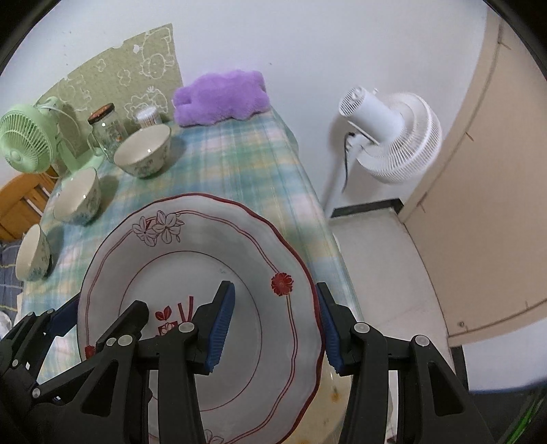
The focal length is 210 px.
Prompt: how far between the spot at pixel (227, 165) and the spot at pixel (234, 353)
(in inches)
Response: Looks like 12 inches.

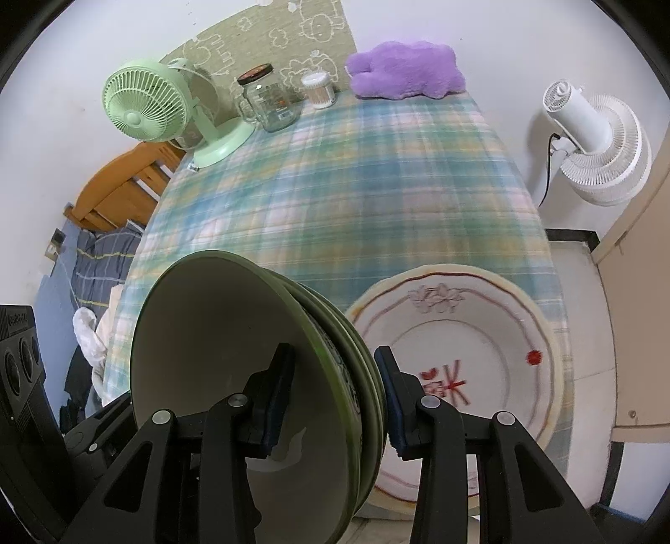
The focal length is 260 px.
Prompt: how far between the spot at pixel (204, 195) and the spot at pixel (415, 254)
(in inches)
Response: Looks like 15 inches.

